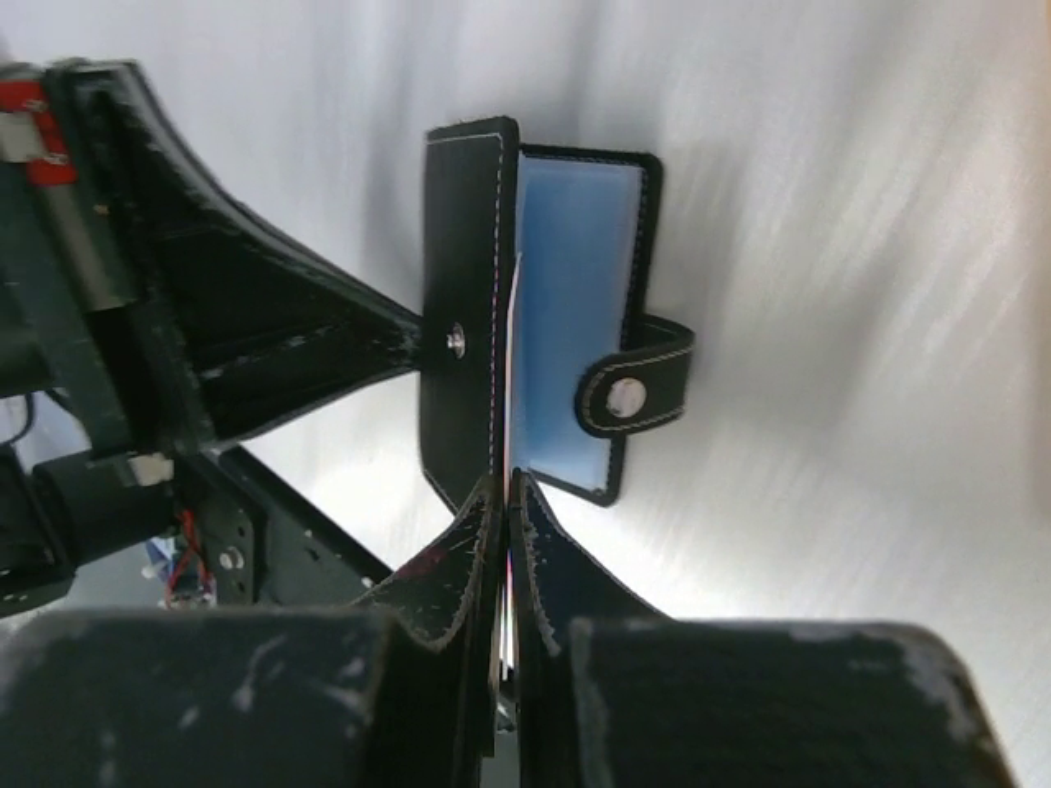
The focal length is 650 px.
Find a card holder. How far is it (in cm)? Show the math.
Pixel: (546, 360)
Endpoints: (553, 485), (560, 149)
Size in pixels = √((560 − 553)² + (485 − 149)²) = 336 px
Real size ≈ 10.1 cm
Depth = focal length × real size / size in pixels = 650 × 10.1 / 336 = 19.5 cm
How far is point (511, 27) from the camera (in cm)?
18.0
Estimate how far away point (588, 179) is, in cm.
16.7
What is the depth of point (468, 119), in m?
0.196
